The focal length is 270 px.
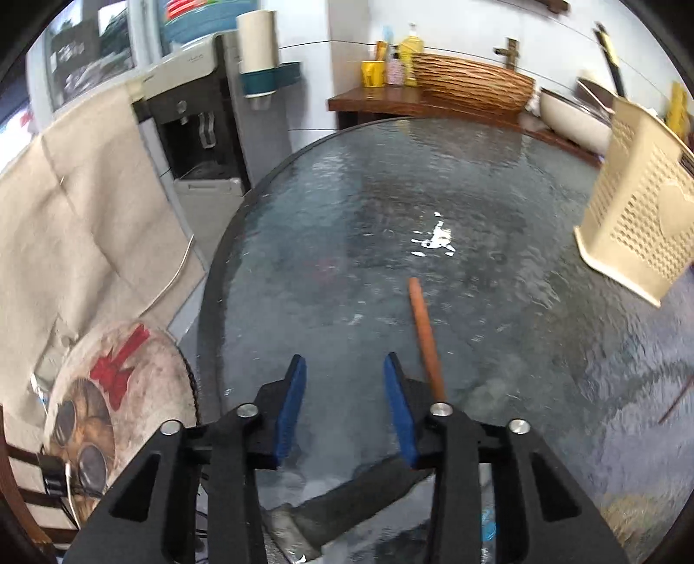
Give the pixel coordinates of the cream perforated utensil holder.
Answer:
(637, 216)

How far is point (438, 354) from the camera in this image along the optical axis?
12.7 cm

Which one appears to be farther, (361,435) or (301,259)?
(301,259)

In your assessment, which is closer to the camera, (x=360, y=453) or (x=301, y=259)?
(x=360, y=453)

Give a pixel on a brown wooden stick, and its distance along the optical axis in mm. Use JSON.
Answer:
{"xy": [427, 338], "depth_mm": 130}

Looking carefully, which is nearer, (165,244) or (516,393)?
(516,393)

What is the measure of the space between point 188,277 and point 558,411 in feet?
3.467

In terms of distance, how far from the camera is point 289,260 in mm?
175

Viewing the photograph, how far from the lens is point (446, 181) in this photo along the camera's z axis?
24.1 centimetres

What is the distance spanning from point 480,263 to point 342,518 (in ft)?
0.559

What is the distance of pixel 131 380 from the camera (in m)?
0.219

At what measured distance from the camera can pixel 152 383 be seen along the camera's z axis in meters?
0.222

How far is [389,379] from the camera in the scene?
0.102m

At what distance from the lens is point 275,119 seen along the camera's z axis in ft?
2.121

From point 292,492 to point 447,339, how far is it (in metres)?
0.106

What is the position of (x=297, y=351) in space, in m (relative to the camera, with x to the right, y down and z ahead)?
(-0.025, 0.030, 0.132)

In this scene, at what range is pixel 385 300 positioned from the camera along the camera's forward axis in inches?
5.90

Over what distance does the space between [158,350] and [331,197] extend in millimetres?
260

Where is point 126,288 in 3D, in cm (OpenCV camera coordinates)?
(-69.1, -1.0, 62.6)
